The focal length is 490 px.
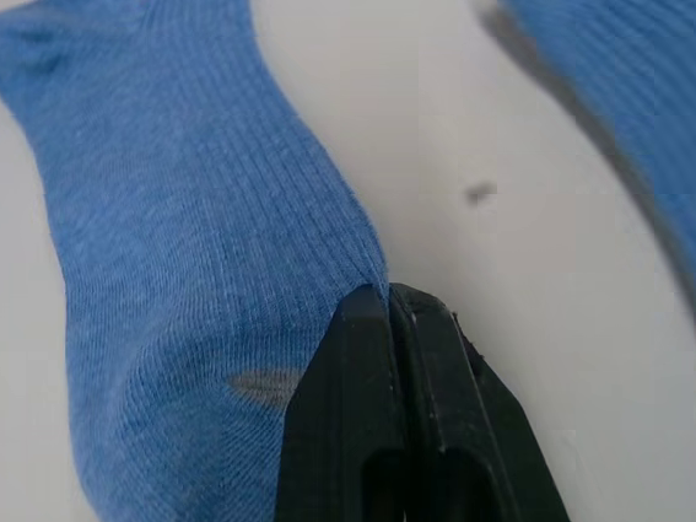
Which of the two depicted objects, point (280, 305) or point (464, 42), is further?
point (464, 42)

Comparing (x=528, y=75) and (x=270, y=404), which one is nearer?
(x=270, y=404)

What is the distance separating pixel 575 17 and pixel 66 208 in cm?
13.9

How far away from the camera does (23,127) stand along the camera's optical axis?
15.3 centimetres

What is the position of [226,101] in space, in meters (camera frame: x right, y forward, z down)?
(-0.033, 0.128, -0.043)

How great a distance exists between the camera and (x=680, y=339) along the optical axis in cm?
9.1

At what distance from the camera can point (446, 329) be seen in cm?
7.5

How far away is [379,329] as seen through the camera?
7.5 centimetres

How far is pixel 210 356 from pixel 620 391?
3.04 inches

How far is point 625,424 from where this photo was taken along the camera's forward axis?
87 millimetres

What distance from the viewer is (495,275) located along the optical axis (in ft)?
0.344

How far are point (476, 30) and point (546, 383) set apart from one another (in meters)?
0.099

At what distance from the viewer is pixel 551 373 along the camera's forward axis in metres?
0.094

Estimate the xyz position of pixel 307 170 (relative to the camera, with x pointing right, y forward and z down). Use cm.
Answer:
(-0.9, 11.0, -2.1)

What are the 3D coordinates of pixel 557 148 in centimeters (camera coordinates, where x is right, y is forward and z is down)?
(5.0, 11.4, -2.7)

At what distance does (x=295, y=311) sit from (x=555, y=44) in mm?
88

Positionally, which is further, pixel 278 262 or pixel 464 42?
pixel 464 42

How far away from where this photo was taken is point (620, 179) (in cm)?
10.4

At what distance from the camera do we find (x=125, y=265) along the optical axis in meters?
0.114

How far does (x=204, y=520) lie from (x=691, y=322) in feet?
0.309

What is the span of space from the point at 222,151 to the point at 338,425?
8.1cm
